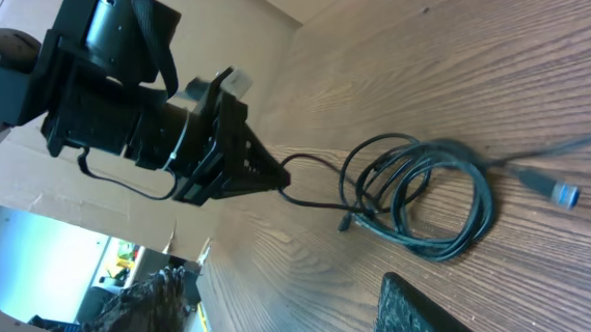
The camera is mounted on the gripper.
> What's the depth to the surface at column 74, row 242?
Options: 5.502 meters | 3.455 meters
3.455 meters
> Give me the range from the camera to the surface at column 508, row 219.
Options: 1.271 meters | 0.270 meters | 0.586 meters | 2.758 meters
0.270 meters
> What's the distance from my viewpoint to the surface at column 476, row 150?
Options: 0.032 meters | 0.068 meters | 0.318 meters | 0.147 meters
0.318 meters
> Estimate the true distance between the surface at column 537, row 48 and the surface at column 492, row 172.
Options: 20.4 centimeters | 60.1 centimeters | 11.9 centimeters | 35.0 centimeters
11.9 centimeters
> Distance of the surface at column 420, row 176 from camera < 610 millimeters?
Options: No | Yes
Yes
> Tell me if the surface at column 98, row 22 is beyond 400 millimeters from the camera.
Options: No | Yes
No
